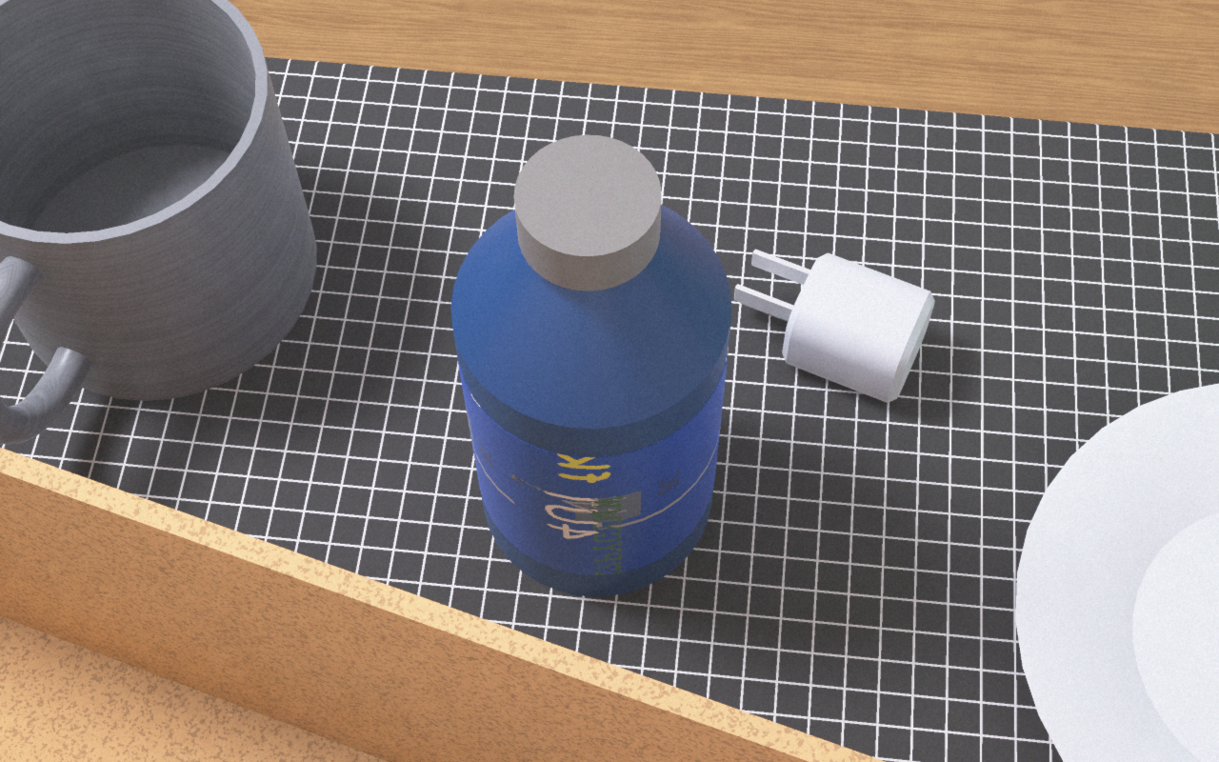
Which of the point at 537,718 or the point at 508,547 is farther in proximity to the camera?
the point at 508,547

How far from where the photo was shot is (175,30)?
0.474 meters

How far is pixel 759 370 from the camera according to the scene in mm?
488

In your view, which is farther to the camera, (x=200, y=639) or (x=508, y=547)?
(x=508, y=547)

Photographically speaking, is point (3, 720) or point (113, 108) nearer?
point (3, 720)

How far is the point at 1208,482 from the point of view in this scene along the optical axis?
46.1cm

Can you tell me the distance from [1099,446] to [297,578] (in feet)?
0.760

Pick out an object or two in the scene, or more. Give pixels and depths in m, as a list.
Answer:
- bottle [593,370]: 0.364 m

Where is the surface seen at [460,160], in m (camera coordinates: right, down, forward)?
(-0.046, -0.067, 0.525)

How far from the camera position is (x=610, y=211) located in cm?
34.6

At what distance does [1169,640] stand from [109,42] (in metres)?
0.329

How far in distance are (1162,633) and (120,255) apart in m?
0.281

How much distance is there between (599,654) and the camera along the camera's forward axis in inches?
17.62

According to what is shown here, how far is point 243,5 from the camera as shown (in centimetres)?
156.4

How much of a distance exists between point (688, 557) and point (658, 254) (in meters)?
0.123

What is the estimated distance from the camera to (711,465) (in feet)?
1.415

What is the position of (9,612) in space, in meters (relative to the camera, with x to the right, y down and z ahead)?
(-0.155, 0.060, 0.444)

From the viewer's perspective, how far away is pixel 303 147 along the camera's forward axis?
1.731 feet
